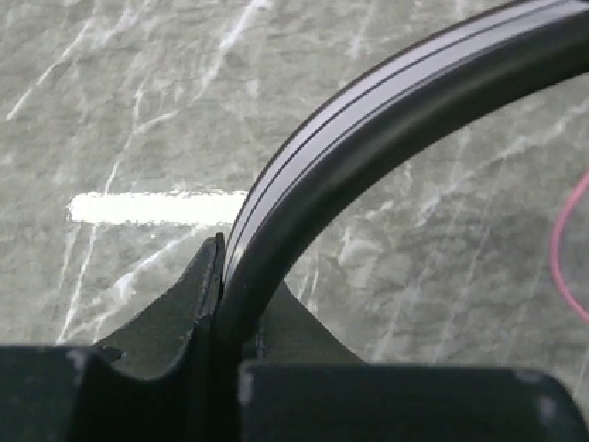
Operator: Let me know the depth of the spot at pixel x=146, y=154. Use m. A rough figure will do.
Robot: 0.33 meters
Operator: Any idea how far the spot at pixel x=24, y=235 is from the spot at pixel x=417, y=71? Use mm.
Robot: 307 millimeters
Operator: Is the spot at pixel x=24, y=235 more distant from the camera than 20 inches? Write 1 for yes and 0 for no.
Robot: 0
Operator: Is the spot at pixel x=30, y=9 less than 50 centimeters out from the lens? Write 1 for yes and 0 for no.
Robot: 1
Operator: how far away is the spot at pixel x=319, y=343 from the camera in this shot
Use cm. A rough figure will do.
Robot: 8 centimeters
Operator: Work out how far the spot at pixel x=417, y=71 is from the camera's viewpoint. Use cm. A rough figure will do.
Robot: 9 centimeters
